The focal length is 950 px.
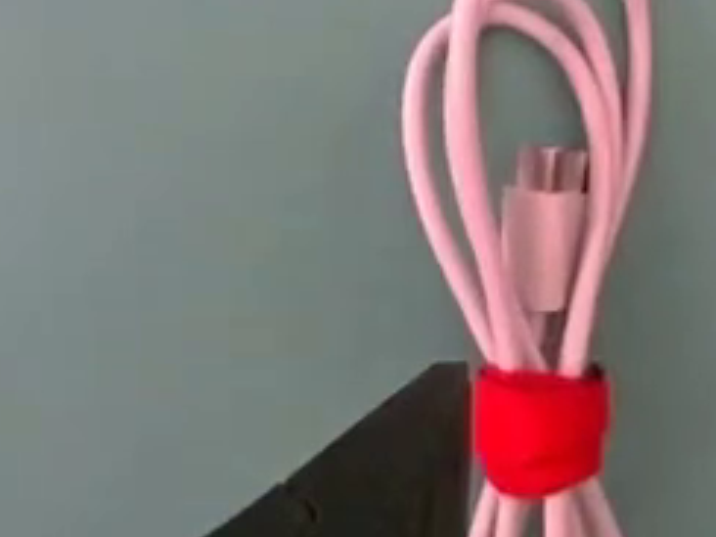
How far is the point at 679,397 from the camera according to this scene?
162 mm

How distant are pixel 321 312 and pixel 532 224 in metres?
0.040

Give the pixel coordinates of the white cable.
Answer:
(532,300)

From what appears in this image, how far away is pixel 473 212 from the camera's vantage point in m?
0.138

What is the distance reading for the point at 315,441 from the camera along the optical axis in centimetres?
16.4

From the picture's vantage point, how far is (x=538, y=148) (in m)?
0.143

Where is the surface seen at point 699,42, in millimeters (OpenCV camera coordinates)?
(58, -38, 153)

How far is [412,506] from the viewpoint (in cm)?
7.3

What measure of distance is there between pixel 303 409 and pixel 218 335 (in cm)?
1.8

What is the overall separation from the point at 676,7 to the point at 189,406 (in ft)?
0.343

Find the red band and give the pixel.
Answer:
(535,429)

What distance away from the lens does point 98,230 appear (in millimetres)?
159

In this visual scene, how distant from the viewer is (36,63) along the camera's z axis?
156 mm

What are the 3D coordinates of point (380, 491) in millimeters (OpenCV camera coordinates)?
(2, 17, 74)

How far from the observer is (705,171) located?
6.13 inches

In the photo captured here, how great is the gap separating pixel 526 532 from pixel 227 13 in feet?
0.316
